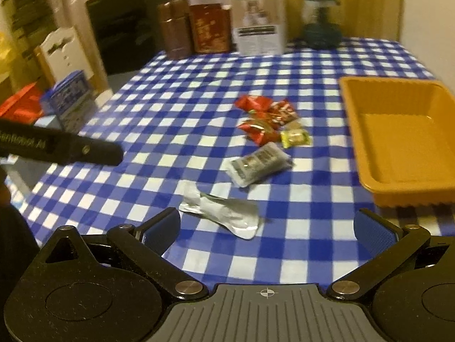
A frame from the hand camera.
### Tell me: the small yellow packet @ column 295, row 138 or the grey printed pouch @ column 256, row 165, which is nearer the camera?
the grey printed pouch

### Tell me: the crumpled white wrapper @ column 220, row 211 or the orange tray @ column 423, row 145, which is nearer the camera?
the crumpled white wrapper

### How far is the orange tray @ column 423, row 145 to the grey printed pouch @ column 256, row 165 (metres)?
0.281 m

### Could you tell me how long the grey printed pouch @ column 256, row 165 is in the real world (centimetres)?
8.6 cm

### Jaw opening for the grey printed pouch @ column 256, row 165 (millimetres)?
42 mm

